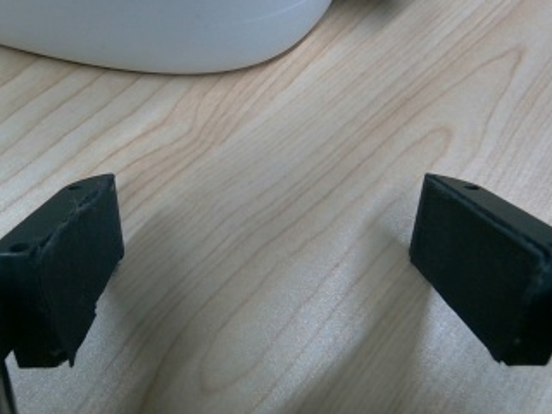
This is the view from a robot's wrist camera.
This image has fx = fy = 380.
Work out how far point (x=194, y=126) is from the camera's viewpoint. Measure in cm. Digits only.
11.8
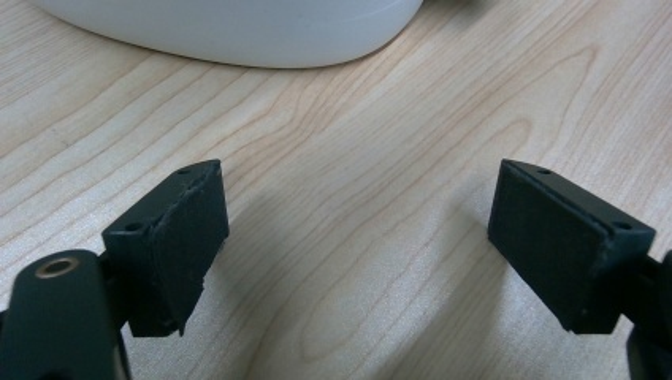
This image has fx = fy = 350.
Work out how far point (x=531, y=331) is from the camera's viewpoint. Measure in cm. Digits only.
9.2
